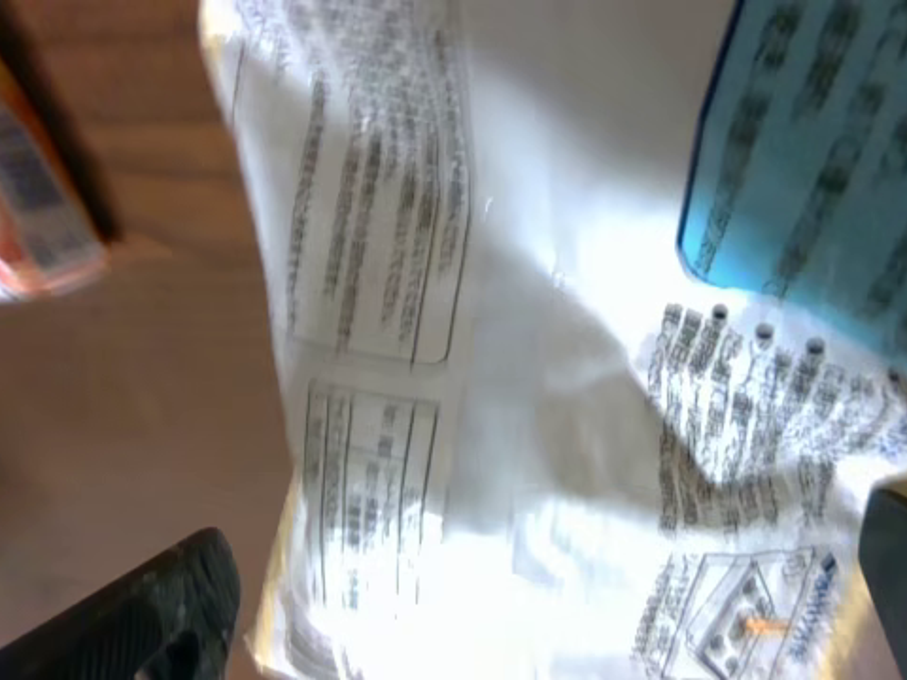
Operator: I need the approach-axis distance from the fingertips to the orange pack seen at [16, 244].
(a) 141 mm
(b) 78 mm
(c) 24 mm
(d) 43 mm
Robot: b
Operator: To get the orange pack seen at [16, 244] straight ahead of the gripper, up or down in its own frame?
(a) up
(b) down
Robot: a
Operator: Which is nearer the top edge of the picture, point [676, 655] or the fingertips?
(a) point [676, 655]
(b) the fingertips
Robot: b
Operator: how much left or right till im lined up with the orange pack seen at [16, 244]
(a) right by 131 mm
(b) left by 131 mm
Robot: b
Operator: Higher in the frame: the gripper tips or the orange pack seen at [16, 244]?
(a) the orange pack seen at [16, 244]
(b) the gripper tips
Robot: a
